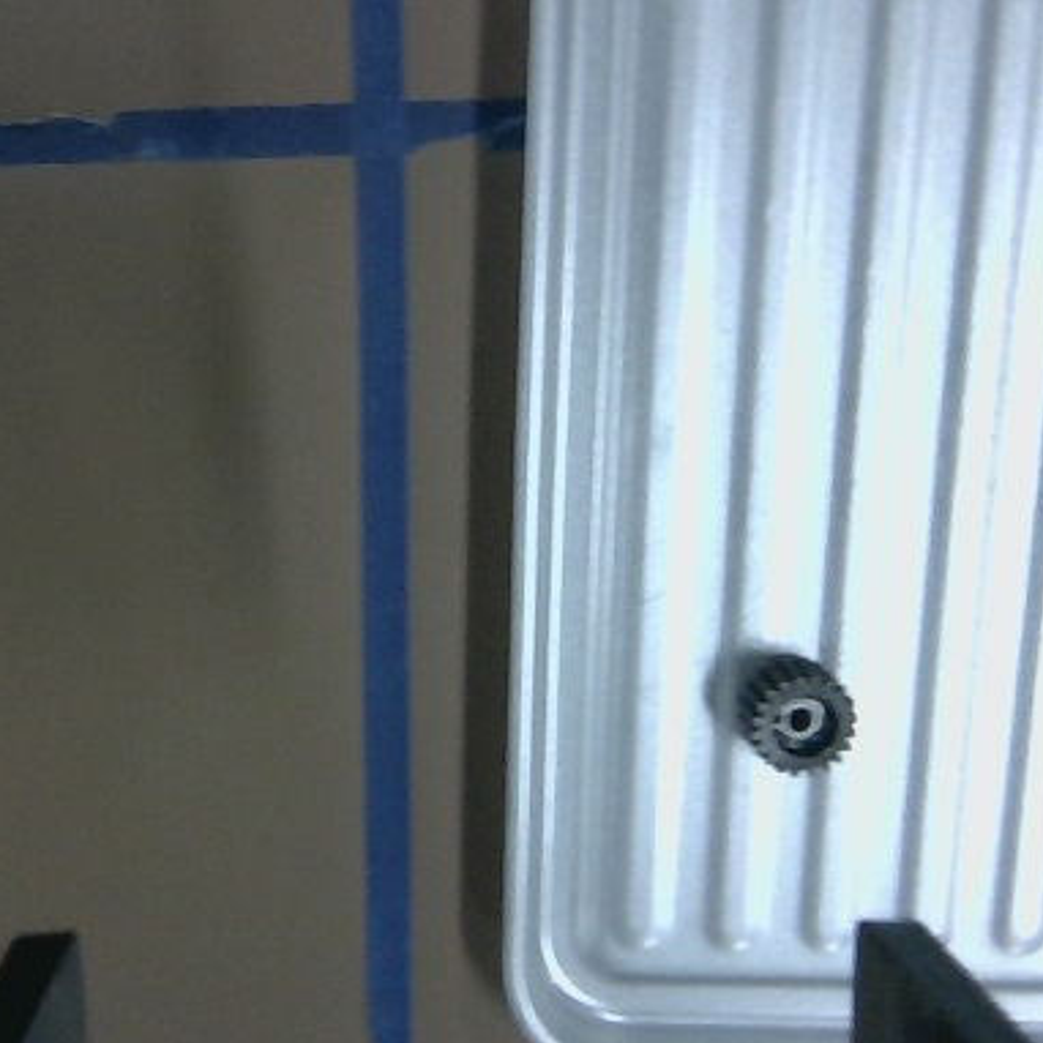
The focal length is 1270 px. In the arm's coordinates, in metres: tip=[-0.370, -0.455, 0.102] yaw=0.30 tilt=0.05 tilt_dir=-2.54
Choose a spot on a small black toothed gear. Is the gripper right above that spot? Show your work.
Small black toothed gear: pixel (801, 716)
Going straight down, the gripper lands at: (450, 712)
Gap right in the image ≈ 0.070 m
Gap up in the image ≈ 0.002 m
Image right, in the arm's axes = (cos(yaw), sin(yaw)) = (cos(0.30), sin(0.30)) = (0.955, 0.296)
Image up, in the arm's axes = (-sin(yaw), cos(yaw)) = (-0.296, 0.955)
Move = gap right × image right + gap up × image up = 0.070 × (0.955, 0.296) + 0.002 × (-0.296, 0.955) = (0.066, 0.023) m
New position = tip + move = (-0.370, -0.455) + (0.066, 0.023) = (-0.304, -0.432) m
Length of the move = √(0.066² + 0.023²) = 0.070 m
Lined up (within 0.02 m)? 0.070 ≥ 0.02, so no
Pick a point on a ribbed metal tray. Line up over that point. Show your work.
Ribbed metal tray: pixel (880, 402)
Going straight down, the gripper lands at: (450, 712)
Gap right in the image ≈ 0.084 m
Gap up in the image ≈ 0.064 m
Image right, in the arm's axes = (cos(yaw), sin(yaw)) = (cos(0.30), sin(0.30)) = (0.955, 0.296)
Image up, in the arm's axes = (-sin(yaw), cos(yaw)) = (-0.296, 0.955)
Move = gap right × image right + gap up × image up = 0.084 × (0.955, 0.296) + 0.064 × (-0.296, 0.955) = (0.061, 0.086) m
New position = tip + move = (-0.370, -0.455) + (0.061, 0.086) = (-0.309, -0.369) m
Length of the move = √(0.061² + 0.086²) = 0.105 m
Lined up already (within 0.02 m)? 0.105 ≥ 0.02, so no
